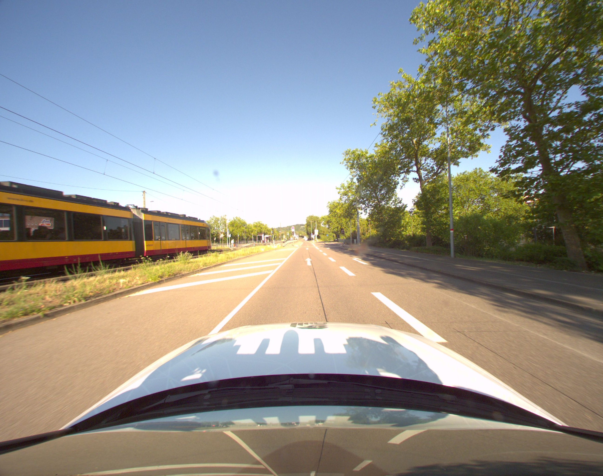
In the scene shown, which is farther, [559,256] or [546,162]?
[559,256]

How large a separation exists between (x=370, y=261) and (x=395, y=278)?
6.29 metres

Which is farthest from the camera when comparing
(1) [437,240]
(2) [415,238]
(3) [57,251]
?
(2) [415,238]

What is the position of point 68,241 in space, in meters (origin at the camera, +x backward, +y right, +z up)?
(-10.37, -10.88, -0.22)

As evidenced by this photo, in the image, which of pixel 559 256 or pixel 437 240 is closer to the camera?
pixel 559 256

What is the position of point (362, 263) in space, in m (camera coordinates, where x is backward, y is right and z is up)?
(-13.23, 3.33, -1.56)

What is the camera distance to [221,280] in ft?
27.1

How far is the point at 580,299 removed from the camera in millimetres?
4796

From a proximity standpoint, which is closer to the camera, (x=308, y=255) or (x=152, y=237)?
(x=152, y=237)

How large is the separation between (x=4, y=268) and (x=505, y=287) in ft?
54.1

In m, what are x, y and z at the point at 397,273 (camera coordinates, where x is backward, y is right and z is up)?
(-9.43, 3.82, -1.52)

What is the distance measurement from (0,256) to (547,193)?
19.7 m

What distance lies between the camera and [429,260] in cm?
1253

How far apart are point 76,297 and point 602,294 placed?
11.7 meters

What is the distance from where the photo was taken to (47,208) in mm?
9556

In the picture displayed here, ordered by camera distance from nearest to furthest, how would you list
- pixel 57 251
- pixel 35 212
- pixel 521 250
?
pixel 35 212, pixel 57 251, pixel 521 250

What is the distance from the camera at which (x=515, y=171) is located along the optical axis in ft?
29.6

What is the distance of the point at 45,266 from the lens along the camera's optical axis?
9.38 m

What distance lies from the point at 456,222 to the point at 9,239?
21491mm

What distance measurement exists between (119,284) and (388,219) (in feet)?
82.8

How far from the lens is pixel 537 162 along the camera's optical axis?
8481 millimetres

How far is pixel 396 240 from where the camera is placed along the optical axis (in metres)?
25.0

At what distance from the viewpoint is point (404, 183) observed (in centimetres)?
2212
